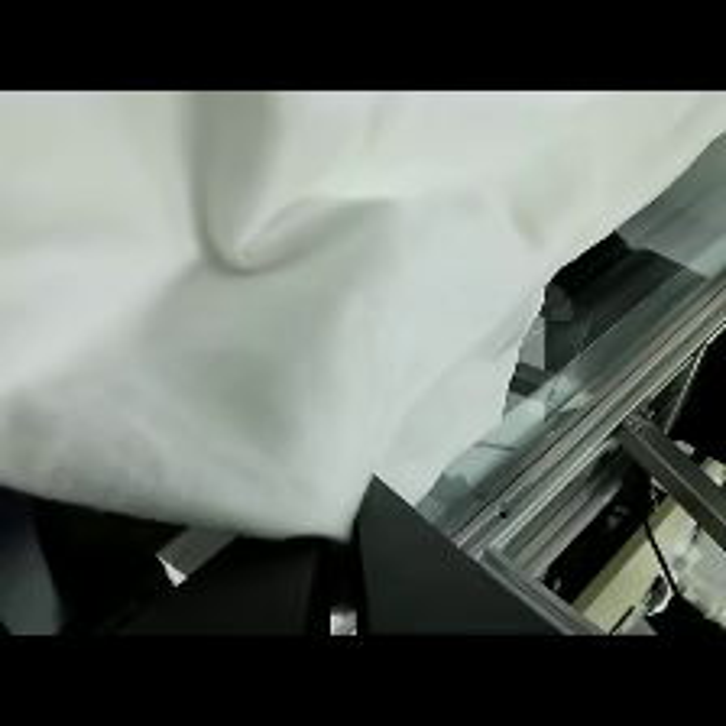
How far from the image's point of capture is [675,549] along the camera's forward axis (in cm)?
91.5

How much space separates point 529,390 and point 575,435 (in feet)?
0.42

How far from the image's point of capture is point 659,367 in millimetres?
590

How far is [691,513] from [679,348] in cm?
14.6

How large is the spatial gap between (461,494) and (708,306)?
0.30 meters

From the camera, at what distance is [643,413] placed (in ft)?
1.90

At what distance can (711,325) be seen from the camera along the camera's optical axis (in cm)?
61.9

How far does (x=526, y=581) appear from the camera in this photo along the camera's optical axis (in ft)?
1.49

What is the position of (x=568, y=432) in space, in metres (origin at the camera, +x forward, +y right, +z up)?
(0.534, 0.158, -0.040)

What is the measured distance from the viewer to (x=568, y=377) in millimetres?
464

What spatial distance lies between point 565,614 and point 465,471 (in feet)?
0.33

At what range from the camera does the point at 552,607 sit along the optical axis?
1.452 ft

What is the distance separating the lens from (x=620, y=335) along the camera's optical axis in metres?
0.50

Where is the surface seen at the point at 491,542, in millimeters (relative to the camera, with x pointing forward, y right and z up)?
(480, 94, -104)

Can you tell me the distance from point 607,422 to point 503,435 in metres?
0.15

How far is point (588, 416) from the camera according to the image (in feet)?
1.78

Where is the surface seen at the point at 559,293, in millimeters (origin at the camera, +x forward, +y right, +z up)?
(412, 117, 43)
